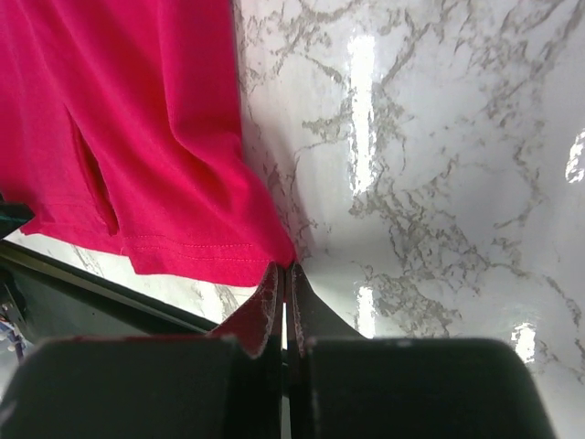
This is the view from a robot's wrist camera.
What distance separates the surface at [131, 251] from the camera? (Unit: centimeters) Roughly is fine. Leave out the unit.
20
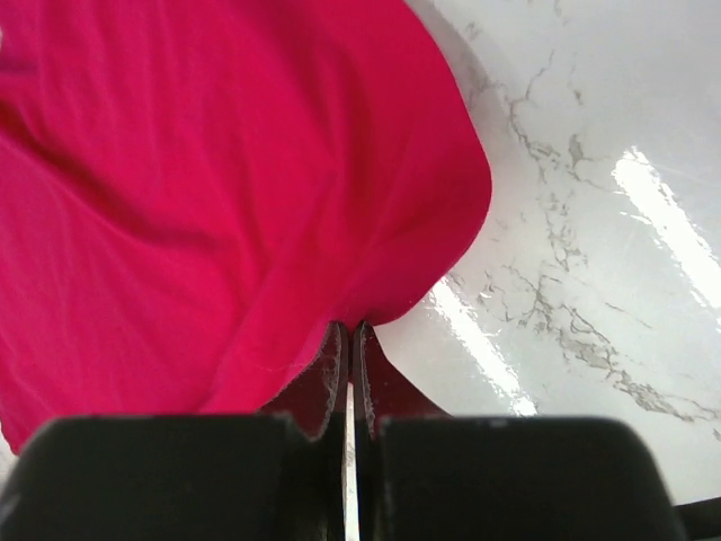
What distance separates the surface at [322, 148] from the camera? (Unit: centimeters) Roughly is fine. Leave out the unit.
24
